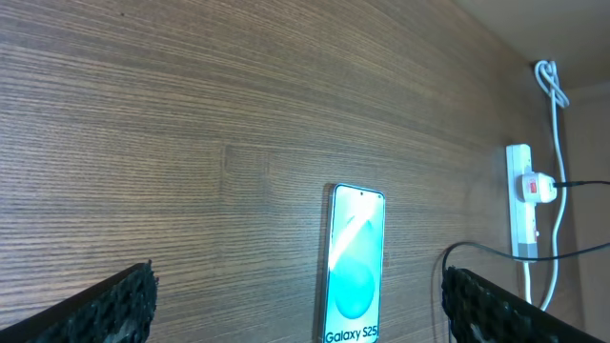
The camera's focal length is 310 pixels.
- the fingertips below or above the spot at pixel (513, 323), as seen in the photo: above
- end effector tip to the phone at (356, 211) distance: 203 millimeters
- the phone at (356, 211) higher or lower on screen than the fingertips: higher
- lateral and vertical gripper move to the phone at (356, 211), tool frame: right by 49 millimeters, down by 89 millimeters
